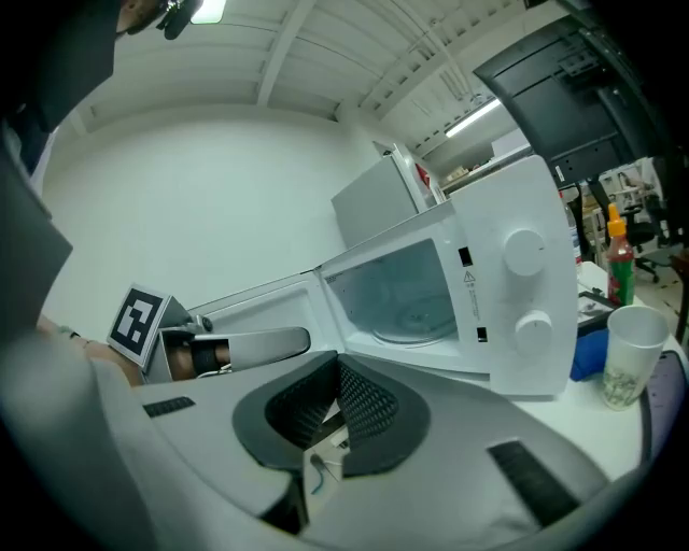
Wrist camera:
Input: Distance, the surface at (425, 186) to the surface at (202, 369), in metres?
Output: approx. 1.080 metres
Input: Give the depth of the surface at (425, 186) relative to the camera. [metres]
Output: approx. 0.802 metres
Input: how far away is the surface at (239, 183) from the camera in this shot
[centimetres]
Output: approx. 86.2 centimetres
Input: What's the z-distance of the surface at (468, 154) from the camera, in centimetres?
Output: approx. 214.1 centimetres
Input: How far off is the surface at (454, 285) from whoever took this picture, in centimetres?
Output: approx. 18.4 centimetres
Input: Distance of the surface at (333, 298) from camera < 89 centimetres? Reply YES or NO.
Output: YES
